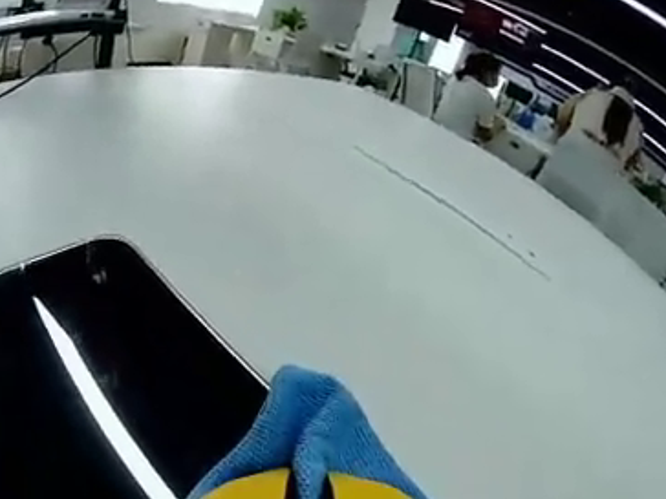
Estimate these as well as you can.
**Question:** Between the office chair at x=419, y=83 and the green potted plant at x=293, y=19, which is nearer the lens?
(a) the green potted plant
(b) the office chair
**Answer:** b

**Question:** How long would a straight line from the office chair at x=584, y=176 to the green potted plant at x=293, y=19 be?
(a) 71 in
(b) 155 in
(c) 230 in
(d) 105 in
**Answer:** b

